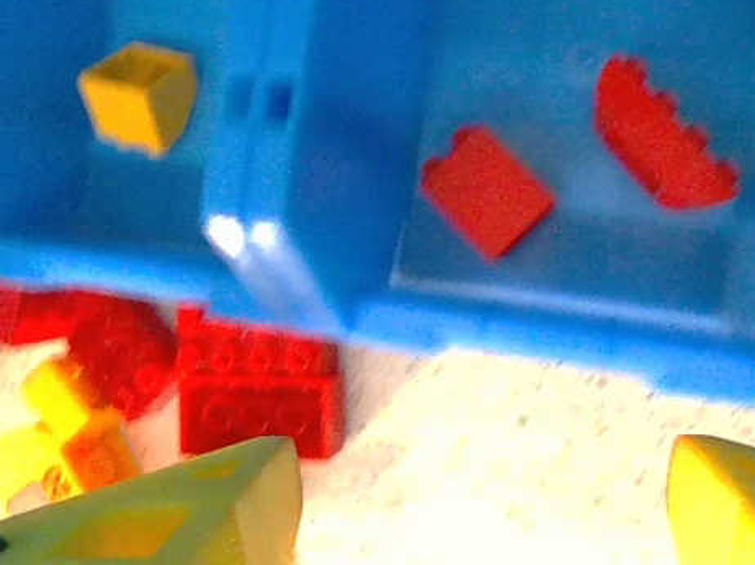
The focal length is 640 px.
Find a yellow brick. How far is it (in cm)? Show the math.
Location: (138, 90)
Edge pixels: (119, 147), (150, 46)
Apparent span = √((150 − 119)² + (147 − 46)²) = 106 px
True span ≈ 4.6 cm
Distance = focal length × true span ÷ apparent span = 640 × 4.6 ÷ 106 = 27.8 cm
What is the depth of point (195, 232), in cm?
27.6
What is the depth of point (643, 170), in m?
0.229
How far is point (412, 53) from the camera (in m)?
0.237
